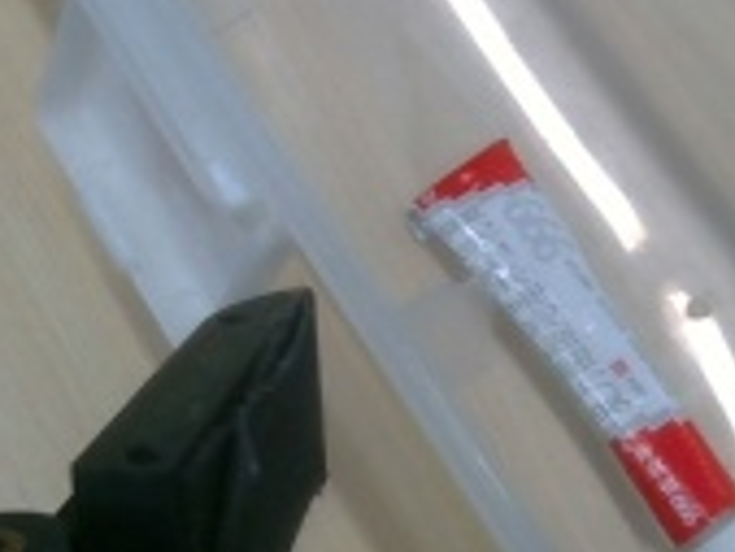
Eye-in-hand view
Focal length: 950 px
Prompt: which one closer to camera, point (x=245, y=289) or point (x=376, y=254)? Reply in plain English.
Response: The closer one is point (x=245, y=289).

Prompt: How far does point (x=15, y=176) lie from the point of view of this shot? In cm, please. Round it. Reply in plain English.
Response: Roughly 28 cm from the viewpoint.

Prompt: Point (x=284, y=497) nearer to the lens than point (x=415, y=302)? (Y/N)
Response: Y.

Prompt: Where along the depth axis is point (x=519, y=63), counting from the camera? In cm, please. Round it. Reply in plain English.
Response: Close to 26 cm.

